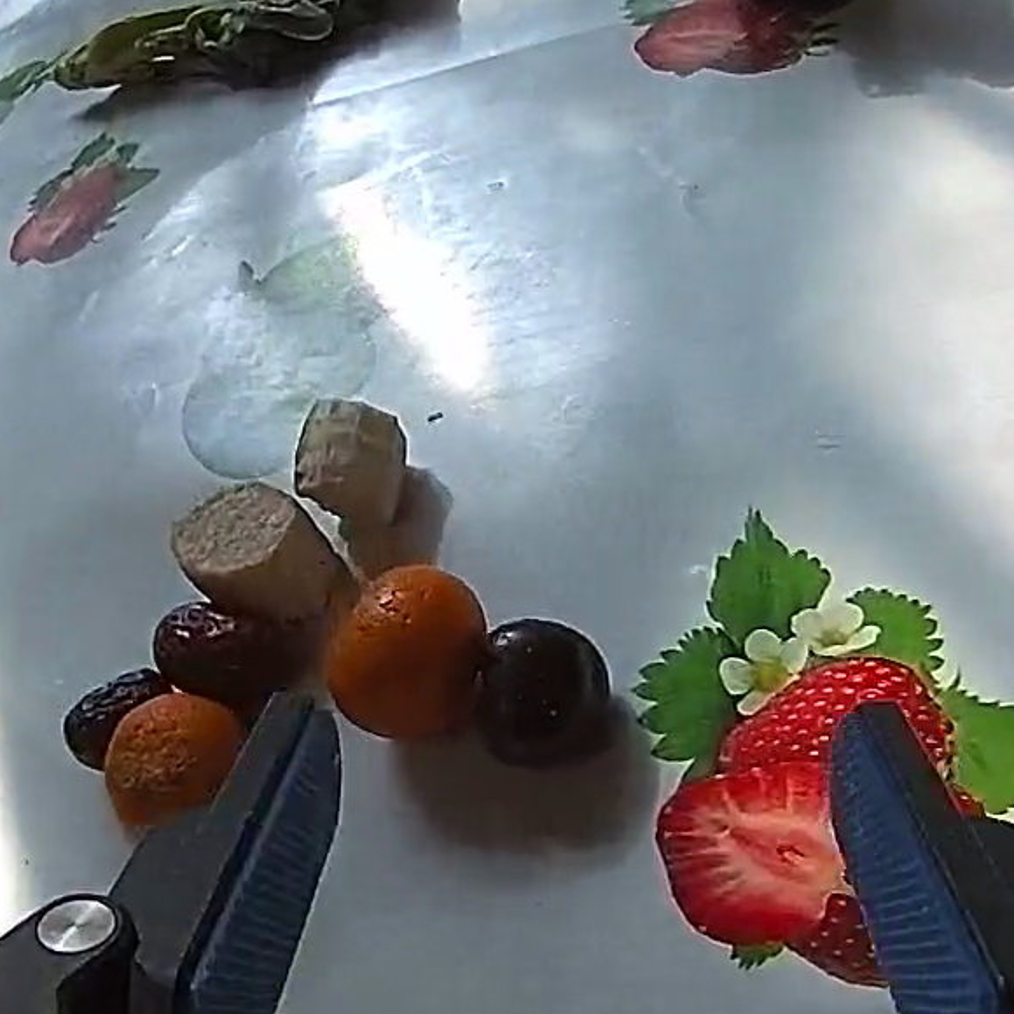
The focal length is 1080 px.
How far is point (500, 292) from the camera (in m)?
0.282
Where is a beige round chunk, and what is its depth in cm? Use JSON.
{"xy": [249, 544], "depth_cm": 22.4}
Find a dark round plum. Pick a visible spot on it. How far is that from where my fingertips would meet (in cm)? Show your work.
Where the fingertips would meet: pixel (586, 733), depth ~ 12.9 cm
Dark round plum: pixel (541, 679), depth ~ 18.6 cm
Forward = object depth - fingertip depth = 18.6 - 12.9 = 5.7 cm
Right of the fingertips ~ -0.8 cm
Down from the fingertips ~ 0.6 cm
Distance = sqrt(forward**2 + right**2 + down**2) = sqrt(5.7**2 + (-0.8)**2 + 0.6**2) = 5.8 cm
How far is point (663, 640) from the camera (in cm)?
20.5
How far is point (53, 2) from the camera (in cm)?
60.2
